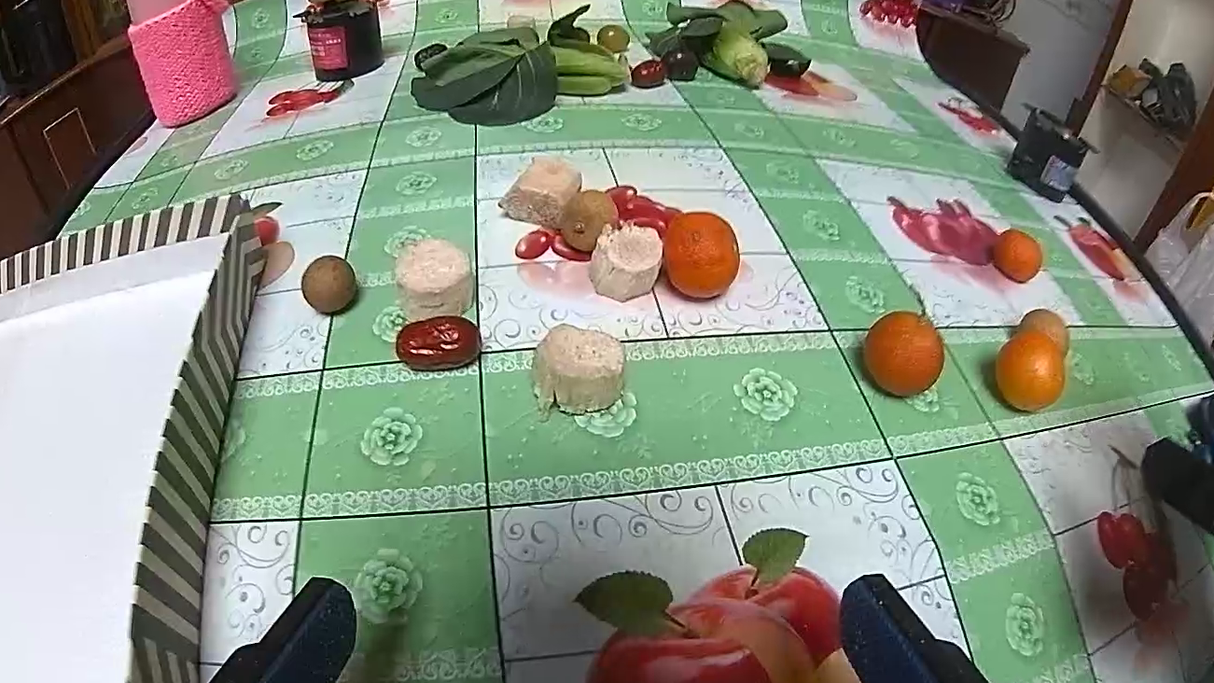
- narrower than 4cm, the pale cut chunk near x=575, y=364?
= yes
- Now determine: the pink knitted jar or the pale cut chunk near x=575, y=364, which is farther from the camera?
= pink knitted jar
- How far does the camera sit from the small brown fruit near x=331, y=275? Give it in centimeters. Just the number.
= 19.2
